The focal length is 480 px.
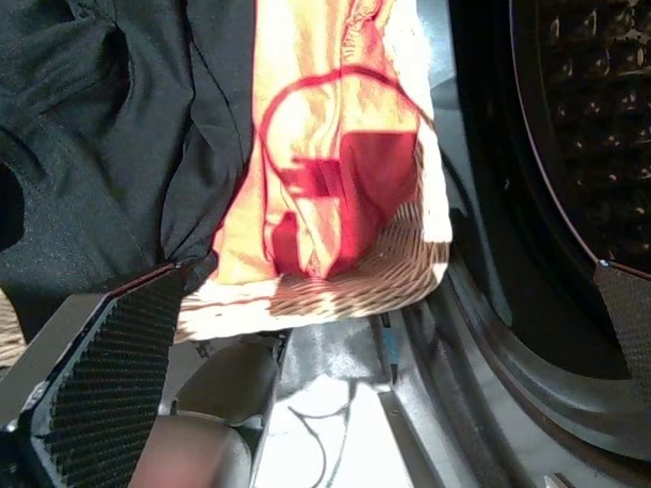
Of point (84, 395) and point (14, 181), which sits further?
point (14, 181)

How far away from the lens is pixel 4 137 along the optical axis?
27.5 centimetres

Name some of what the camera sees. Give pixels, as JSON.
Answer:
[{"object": "perforated metal drum", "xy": [646, 96]}]

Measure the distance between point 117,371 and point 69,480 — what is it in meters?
0.02

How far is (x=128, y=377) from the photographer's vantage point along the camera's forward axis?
85 millimetres

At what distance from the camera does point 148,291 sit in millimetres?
91

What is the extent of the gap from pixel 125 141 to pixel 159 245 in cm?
6.3

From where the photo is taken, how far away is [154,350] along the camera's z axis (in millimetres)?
95

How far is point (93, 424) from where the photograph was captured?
0.246 feet

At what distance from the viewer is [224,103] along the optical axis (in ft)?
0.89

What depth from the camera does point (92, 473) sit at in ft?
0.24

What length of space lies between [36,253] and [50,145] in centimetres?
6.2

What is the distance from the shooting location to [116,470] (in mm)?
80

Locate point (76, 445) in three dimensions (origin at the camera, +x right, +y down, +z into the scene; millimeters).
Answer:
(-35, 29, 70)

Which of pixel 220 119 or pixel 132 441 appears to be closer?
pixel 132 441

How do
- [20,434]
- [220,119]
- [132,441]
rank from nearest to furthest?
[20,434]
[132,441]
[220,119]

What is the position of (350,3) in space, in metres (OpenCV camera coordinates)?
(0.014, -0.133, 0.259)
